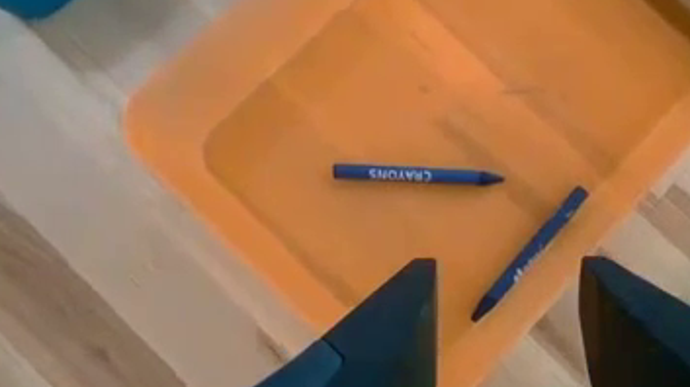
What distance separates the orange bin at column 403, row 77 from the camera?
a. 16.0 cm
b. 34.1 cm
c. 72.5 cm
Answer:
b. 34.1 cm
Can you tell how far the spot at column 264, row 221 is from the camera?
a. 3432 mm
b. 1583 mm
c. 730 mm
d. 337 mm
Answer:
d. 337 mm
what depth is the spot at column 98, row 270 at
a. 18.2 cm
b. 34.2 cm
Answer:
b. 34.2 cm
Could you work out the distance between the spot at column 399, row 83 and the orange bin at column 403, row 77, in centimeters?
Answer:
0.4 cm
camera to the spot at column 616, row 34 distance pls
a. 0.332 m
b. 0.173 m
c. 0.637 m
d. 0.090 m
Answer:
a. 0.332 m
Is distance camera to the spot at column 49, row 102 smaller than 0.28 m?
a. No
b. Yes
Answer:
a. No
